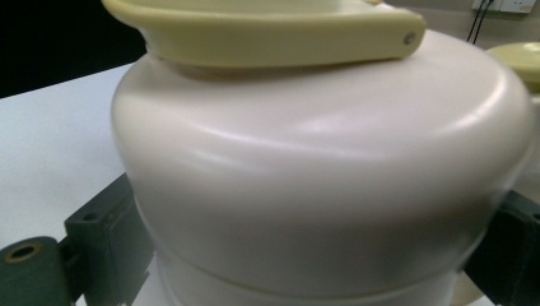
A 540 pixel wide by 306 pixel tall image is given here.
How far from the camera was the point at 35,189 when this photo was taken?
195 mm

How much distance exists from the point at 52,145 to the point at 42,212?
3.40 inches

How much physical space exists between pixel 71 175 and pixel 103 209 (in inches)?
7.10

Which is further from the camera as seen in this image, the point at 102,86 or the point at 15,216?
the point at 102,86

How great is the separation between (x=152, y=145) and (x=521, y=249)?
86mm

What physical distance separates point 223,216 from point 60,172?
8.63 inches

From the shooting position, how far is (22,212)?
0.584ft

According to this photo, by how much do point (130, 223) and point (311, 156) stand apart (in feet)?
0.16

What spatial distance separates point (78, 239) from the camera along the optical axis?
6.1 cm

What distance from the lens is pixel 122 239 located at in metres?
0.07

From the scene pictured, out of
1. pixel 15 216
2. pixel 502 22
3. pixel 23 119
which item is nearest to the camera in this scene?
pixel 15 216

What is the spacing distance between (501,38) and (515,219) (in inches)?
51.97

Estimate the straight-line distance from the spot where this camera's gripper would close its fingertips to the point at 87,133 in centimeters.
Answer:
23.0

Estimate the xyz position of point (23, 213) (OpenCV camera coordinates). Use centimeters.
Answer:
(-15.9, 3.9, 17.7)

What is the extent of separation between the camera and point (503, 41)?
1.02 m

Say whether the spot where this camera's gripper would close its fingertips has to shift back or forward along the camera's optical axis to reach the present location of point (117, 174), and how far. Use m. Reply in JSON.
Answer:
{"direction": "forward", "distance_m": 0.095}

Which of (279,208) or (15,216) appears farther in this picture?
(15,216)

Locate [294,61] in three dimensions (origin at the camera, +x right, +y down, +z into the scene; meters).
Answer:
(0.006, -0.022, 0.066)

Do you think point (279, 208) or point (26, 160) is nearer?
point (279, 208)

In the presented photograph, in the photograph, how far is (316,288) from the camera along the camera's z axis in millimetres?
57

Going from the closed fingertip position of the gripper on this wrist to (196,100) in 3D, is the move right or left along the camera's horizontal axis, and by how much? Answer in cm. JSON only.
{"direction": "left", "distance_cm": 2.5}

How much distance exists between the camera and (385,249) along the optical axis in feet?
0.17

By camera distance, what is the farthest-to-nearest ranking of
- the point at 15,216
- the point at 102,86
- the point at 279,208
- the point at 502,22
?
the point at 502,22, the point at 102,86, the point at 15,216, the point at 279,208

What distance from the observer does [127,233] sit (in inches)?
2.68

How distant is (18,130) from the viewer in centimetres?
26.1

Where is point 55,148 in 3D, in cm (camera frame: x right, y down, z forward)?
(-18.4, -0.4, 23.6)

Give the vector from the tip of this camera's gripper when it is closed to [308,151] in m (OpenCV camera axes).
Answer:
(-0.002, -0.007, -0.061)
